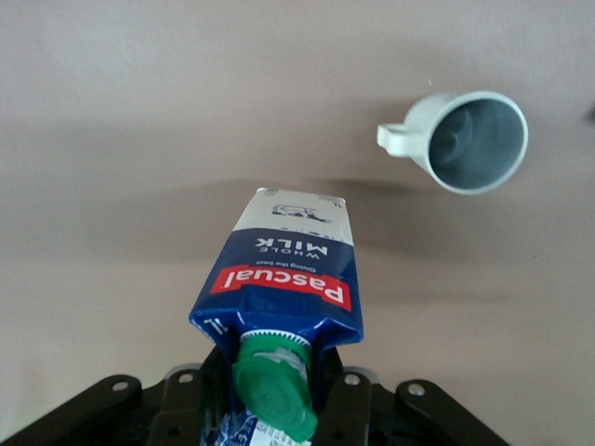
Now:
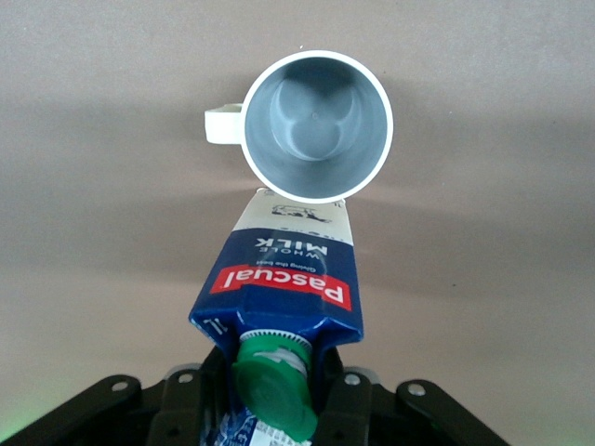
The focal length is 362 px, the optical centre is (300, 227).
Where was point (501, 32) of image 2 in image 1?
[577, 66]
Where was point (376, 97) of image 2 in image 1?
[512, 120]
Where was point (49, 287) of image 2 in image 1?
hidden
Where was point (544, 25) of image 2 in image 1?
out of view
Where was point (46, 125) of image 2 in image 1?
[231, 147]
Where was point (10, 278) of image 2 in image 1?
[183, 268]
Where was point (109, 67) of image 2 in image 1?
[285, 102]
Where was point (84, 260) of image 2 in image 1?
hidden
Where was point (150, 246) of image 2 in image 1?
hidden
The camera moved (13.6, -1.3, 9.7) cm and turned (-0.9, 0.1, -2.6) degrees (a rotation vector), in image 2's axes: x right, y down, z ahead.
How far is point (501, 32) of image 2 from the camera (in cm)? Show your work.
Same point in image 1: (577, 66)
Lens distortion: small
Corrected for the turn = (577, 66) rotated by (0.9, -0.1, 2.6) degrees = (585, 72)
Parallax in x = 585 - 501 = 84 px
Pixels from centre = 585 - 300 = 285 px
Depth = (focal length * move right - pixels from centre * move ahead) / parallax = (362 * 13.6 - 285 * 9.7) / 84 = (4923.2 - 2764.5) / 84 = 2158.7 / 84 = 25.7 cm
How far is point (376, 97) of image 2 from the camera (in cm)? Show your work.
Same point in image 1: (512, 120)
Lens distortion: small
Corrected for the turn = (512, 120) rotated by (0.9, -0.1, 2.6) degrees = (517, 124)
Parallax in x = 517 - 376 = 141 px
Pixels from centre = 517 - 300 = 217 px
Depth = (focal length * move right - pixels from centre * move ahead) / parallax = (362 * 13.6 - 217 * 9.7) / 141 = (4923.2 - 2104.9) / 141 = 2818.3 / 141 = 20.0 cm
